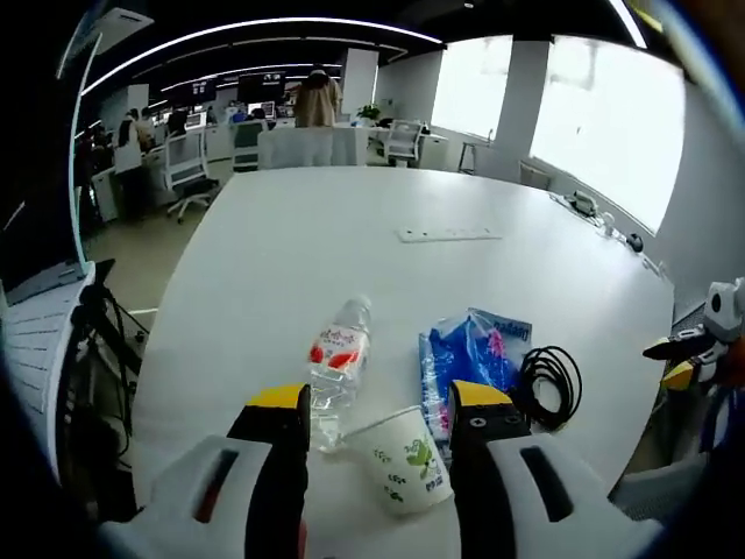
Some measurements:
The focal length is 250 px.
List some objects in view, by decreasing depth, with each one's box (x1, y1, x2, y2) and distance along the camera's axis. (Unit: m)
green potted plant: [357, 104, 381, 126], 3.082 m
white office chair: [383, 120, 424, 167], 3.047 m
white office chair: [233, 120, 268, 172], 2.010 m
white office chair: [519, 160, 552, 191], 1.963 m
white office chair: [165, 129, 217, 224], 1.828 m
white office chair: [473, 146, 519, 183], 1.399 m
white office chair: [331, 127, 369, 167], 0.957 m
white office chair: [258, 127, 334, 169], 0.845 m
white power strip: [396, 226, 502, 243], 0.506 m
blue plastic package: [419, 309, 532, 450], 0.267 m
coiled black cable: [510, 346, 582, 431], 0.260 m
clear plastic bottle: [308, 296, 371, 452], 0.203 m
white paper cup: [343, 406, 453, 515], 0.139 m

